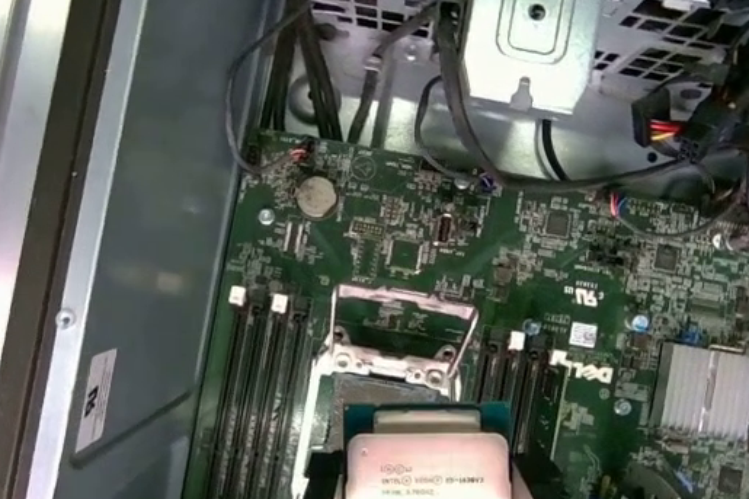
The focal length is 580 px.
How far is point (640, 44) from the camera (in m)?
0.26
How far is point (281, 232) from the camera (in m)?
0.29
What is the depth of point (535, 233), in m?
0.29
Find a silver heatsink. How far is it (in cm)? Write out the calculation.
Pixel: (706, 387)
Edge pixels: (698, 434), (712, 349)
Size in pixels = √((712 - 698)² + (434 - 349)²) = 86 px
Physical size ≈ 4.2 cm
Distance from the camera = focal length × physical size / size in pixels = 580 × 4.2 / 86 = 28.3 cm
